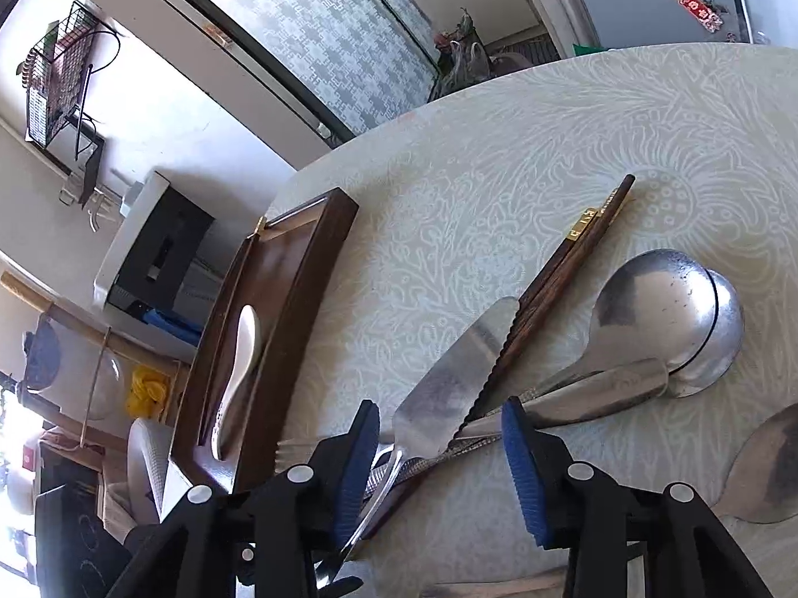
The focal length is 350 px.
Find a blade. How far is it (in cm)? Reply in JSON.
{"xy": [435, 408], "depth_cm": 14.4}
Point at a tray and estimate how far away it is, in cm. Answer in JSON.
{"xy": [280, 271], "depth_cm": 31.2}
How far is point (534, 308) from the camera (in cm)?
15.1
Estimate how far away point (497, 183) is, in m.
0.215
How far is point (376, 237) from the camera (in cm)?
26.1
